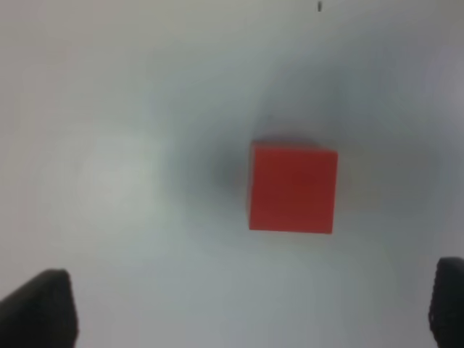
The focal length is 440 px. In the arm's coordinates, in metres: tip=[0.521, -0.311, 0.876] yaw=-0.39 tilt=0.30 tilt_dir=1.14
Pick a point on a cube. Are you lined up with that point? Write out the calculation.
Cube: at (293, 188)
Spot straight below the gripper: (235, 214)
Offset right in the picture ~ 0.026 m
Offset up in the picture ~ 0.018 m
Picture right, in the arm's axes = (cos(yaw), sin(yaw)) = (cos(-0.39), sin(-0.39)) = (0.925, -0.380)
Picture up, in the arm's axes = (-sin(yaw), cos(yaw)) = (0.380, 0.925)
Move = offset right * picture right + offset up * picture up = 0.026 * (0.925, -0.380) + 0.018 * (0.380, 0.925) = (0.031, 0.007) m
Goal = tip + move = (0.521, -0.311) + (0.031, 0.007) = (0.552, -0.304) m
Distance to move = sqrt(0.031**2 + 0.007**2) = 0.032 m
Lined up (within 0.02 m)? 0.032 >= 0.02, so no
